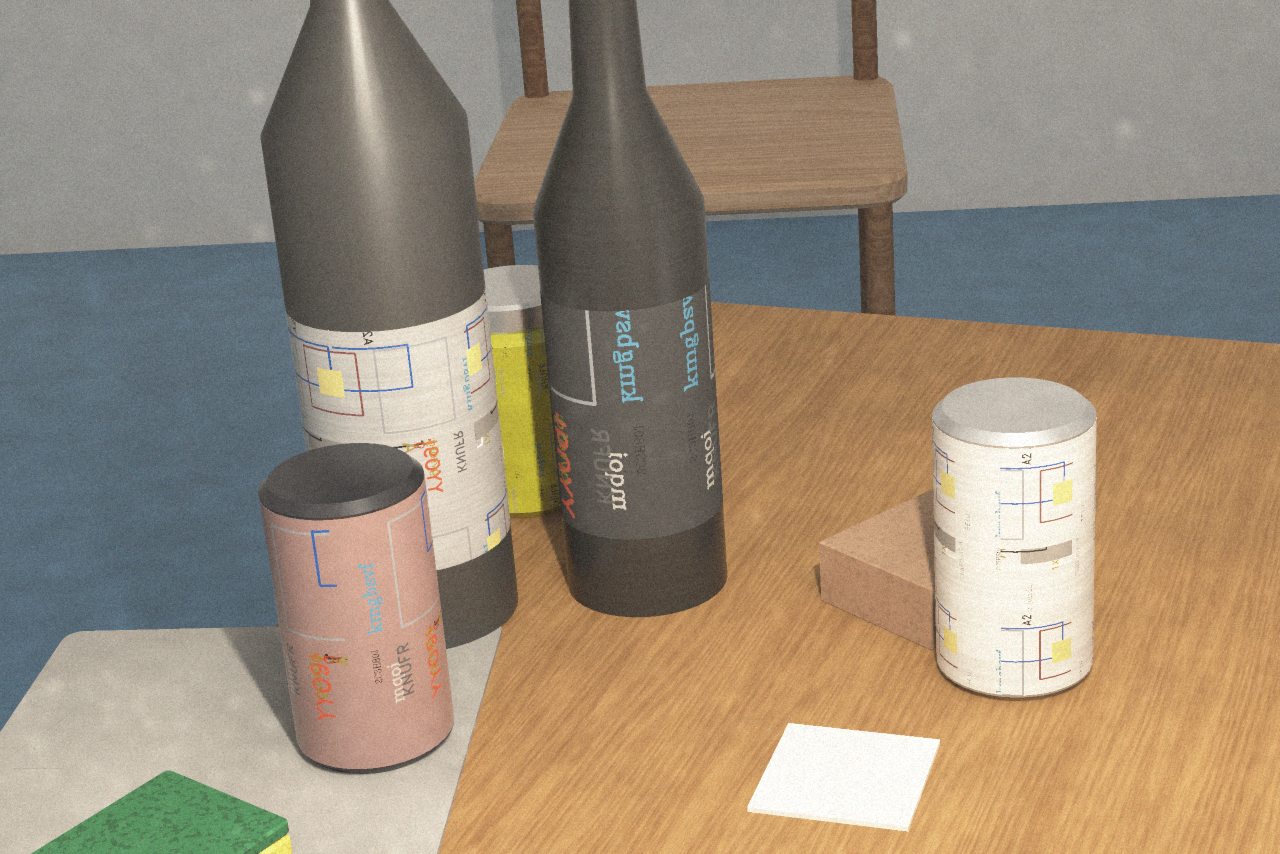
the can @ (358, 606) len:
133 millimetres.
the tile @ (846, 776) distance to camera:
840 millimetres.
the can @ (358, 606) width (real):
65 millimetres.
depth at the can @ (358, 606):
832 millimetres.
